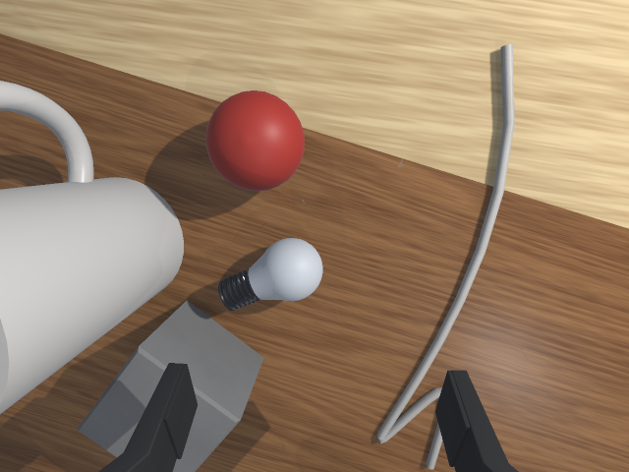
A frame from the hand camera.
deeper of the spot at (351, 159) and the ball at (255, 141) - the spot at (351, 159)
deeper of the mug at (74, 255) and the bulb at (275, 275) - the bulb
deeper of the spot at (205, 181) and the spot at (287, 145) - the spot at (205, 181)
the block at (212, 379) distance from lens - 172 mm
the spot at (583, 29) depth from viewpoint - 169 mm
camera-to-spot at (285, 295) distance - 175 mm
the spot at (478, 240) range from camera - 191 mm
